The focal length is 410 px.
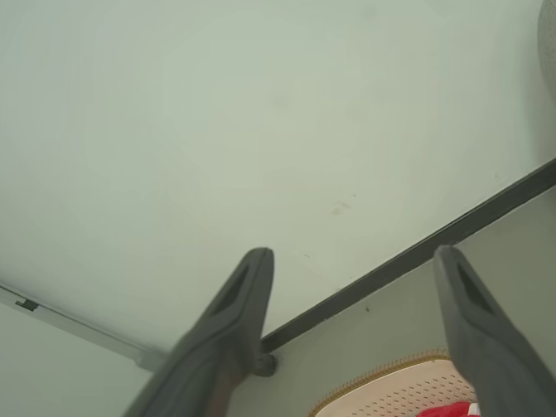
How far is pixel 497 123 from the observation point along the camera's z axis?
559 mm

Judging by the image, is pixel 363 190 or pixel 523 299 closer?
pixel 523 299

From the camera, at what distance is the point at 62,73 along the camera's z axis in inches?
24.42

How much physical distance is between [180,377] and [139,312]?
948mm

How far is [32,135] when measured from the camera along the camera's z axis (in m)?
0.70

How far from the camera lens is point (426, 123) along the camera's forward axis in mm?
578

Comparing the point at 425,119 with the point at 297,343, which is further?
the point at 297,343

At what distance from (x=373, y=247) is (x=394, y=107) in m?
0.28

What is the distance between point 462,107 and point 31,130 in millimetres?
630

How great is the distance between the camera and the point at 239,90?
1.960 feet

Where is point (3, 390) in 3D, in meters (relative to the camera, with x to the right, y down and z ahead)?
(-0.507, 0.340, 0.834)

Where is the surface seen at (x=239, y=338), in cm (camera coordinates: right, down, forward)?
(-0.8, 2.8, 9.1)

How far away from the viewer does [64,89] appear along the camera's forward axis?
0.64 meters

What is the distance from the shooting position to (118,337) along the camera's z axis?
3.368 feet

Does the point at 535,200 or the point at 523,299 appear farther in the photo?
the point at 535,200

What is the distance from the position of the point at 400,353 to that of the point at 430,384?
19.2 centimetres

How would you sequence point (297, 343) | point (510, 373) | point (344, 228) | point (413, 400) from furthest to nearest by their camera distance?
1. point (297, 343)
2. point (344, 228)
3. point (413, 400)
4. point (510, 373)

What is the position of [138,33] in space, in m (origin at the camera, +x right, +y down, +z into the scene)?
(-0.167, -0.215, 0.570)

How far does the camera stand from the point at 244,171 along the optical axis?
0.68m

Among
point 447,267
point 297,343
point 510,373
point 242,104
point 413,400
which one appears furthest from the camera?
point 297,343

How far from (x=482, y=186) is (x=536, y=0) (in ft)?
0.92

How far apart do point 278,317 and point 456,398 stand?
489mm

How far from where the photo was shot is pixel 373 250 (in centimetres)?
75.8
